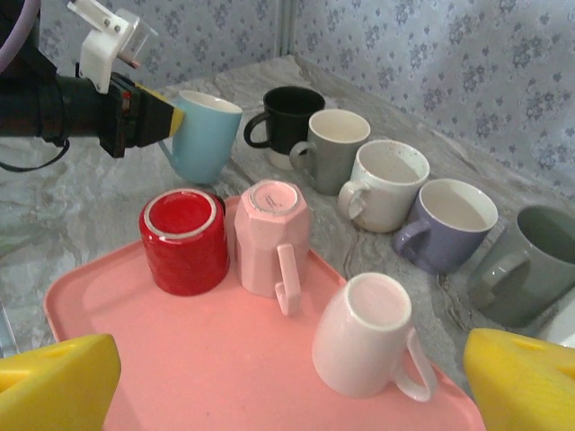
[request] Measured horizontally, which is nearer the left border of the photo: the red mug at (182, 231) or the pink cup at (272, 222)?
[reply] The red mug.
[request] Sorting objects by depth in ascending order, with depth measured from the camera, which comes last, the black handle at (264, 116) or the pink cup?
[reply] The black handle.
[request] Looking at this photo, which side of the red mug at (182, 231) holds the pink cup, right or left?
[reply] Right.
